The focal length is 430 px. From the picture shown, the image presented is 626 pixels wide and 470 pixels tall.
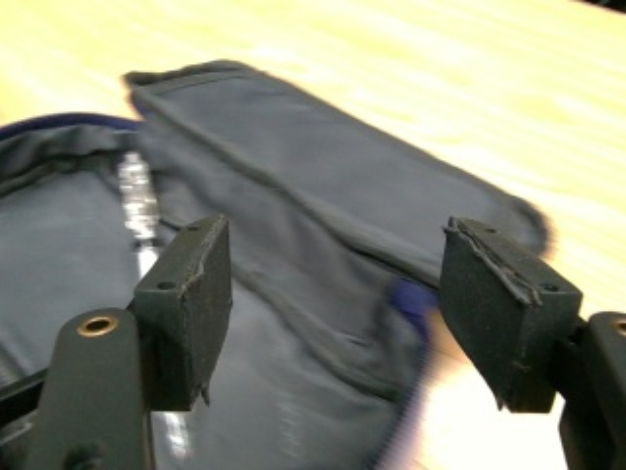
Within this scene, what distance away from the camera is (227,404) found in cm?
15.8

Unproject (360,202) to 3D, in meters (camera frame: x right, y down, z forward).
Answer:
(0.020, -0.013, 0.178)

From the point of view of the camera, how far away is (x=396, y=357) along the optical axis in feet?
0.523

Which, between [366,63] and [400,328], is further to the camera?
[366,63]

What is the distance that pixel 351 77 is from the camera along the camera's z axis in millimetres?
287

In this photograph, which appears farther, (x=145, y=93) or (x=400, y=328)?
(x=145, y=93)

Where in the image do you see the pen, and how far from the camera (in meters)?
[141, 210], 0.200 meters

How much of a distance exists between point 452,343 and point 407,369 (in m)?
0.032

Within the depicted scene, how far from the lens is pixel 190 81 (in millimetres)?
239

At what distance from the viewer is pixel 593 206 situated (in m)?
0.226

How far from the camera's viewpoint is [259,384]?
16.3 cm

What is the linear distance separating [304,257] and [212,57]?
19.2 centimetres

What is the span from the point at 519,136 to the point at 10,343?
0.277 meters

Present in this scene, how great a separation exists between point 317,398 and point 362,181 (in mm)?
93

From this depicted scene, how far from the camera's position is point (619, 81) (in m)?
0.296

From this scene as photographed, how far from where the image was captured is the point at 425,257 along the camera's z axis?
0.499 ft

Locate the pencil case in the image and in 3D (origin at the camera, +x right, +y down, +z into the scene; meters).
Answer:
[300,196], at (-0.005, -0.015, 0.170)

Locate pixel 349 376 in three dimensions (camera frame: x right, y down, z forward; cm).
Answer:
(1.4, 5.4, 16.1)
